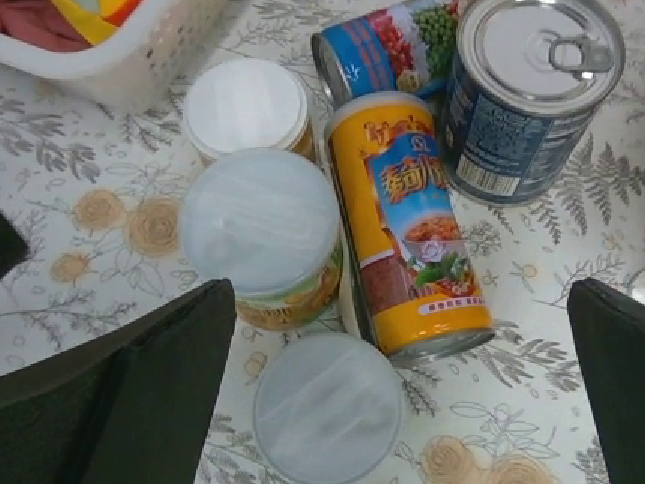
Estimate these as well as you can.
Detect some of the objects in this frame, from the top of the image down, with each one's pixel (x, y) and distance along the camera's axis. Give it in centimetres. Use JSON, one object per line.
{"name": "jar with white lid", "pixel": [236, 105], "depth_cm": 31.1}
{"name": "jar with white lid", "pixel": [264, 221], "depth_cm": 27.3}
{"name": "orange drink can", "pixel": [419, 288], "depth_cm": 28.7}

